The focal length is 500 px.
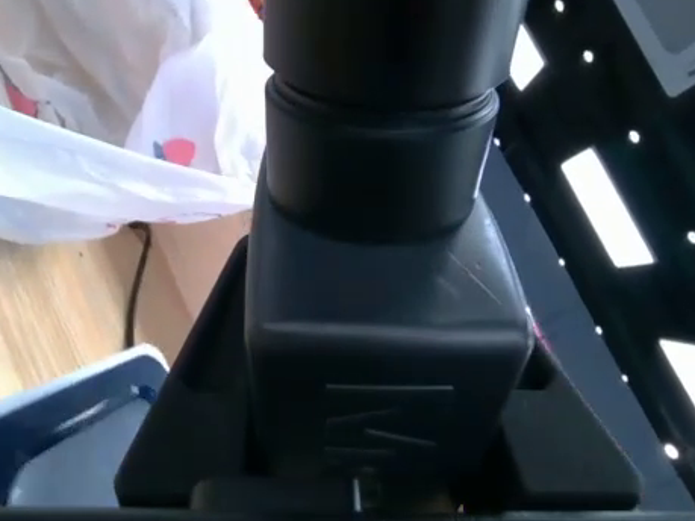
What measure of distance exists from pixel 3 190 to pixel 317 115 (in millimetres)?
169

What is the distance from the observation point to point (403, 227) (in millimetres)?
69

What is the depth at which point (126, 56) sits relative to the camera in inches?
14.85

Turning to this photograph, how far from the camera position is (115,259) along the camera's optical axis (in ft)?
1.162

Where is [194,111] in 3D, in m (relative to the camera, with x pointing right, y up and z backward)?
(-0.100, 0.098, -0.317)

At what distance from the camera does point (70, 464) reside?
0.111 meters

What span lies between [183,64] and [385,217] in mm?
307

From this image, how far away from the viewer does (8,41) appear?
32.9 cm

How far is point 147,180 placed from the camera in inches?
8.17

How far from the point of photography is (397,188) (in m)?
0.065

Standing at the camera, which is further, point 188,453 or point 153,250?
point 153,250

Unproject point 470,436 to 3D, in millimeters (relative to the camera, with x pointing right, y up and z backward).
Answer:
(17, -25, -72)

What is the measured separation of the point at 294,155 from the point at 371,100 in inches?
0.50

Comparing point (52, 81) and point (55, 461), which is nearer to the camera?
point (55, 461)

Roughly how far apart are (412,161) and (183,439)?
50 millimetres

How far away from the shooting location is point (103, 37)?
1.231 feet

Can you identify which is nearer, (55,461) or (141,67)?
(55,461)
